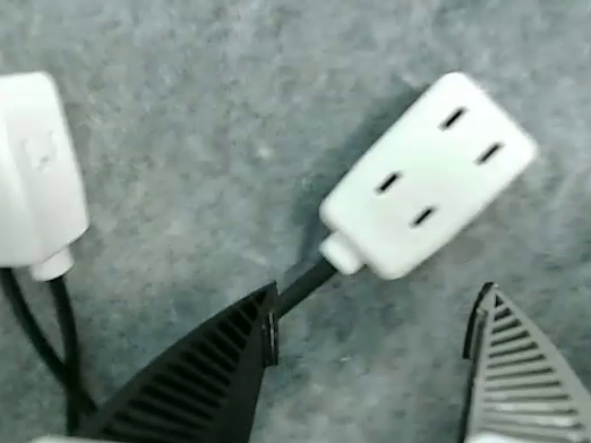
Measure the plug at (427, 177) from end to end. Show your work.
Physical size ≈ 5.5 cm
Edges: (337, 268), (498, 107)
Size in the image = √((498 − 337)² + (268 − 107)²) = 228 px
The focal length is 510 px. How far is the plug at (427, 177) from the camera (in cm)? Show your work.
Distance = focal length × physical size / size in the image = 510 × 5.5 / 228 = 12.3 cm
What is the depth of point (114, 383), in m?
0.168
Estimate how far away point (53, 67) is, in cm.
14.9
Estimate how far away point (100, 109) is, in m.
0.149
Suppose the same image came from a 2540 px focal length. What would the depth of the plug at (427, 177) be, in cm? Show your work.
Distance = focal length × physical size / size in the image = 2540 × 5.5 / 228 = 61.3 cm
